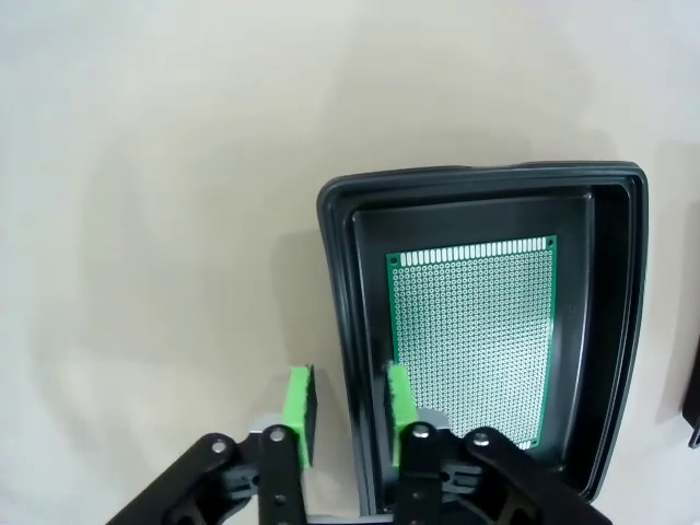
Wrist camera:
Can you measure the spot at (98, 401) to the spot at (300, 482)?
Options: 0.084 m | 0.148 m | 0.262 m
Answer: 0.148 m
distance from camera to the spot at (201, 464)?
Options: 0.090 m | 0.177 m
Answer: 0.090 m
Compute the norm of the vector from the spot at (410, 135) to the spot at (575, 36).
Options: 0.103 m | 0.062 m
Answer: 0.103 m
